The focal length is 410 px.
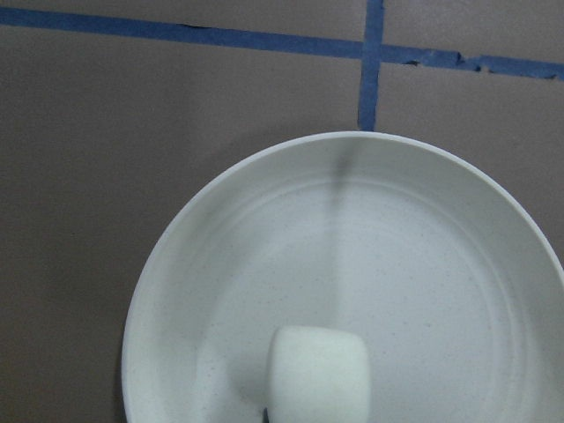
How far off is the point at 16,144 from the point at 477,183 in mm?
229

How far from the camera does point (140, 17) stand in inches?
8.60

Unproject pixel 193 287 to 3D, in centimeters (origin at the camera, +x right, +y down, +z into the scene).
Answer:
(-4.2, 3.5, 19.5)

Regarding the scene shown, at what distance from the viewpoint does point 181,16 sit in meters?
0.219

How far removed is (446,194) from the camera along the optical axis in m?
0.198

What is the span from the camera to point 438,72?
21.9cm

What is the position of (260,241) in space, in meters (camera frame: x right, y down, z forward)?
(-0.011, 0.014, 0.202)

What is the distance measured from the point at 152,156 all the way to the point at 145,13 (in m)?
0.078

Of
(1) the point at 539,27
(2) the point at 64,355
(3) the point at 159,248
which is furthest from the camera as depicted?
(1) the point at 539,27

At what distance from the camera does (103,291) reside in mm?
204

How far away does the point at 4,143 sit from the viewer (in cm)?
21.0

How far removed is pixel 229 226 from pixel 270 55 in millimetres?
95

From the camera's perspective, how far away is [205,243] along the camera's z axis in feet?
0.639

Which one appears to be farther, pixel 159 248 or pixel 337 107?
pixel 337 107

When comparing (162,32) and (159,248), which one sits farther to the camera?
(162,32)

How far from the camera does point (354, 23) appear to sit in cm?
22.1

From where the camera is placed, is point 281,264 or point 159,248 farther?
point 281,264

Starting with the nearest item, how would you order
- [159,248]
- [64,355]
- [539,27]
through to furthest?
1. [159,248]
2. [64,355]
3. [539,27]

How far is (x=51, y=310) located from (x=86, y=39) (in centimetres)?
14.2

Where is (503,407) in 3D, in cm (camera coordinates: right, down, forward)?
(10.7, 9.4, 19.7)

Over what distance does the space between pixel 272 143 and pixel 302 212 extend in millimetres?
40

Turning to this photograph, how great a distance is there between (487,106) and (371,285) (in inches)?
4.50

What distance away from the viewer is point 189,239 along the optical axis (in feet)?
0.620
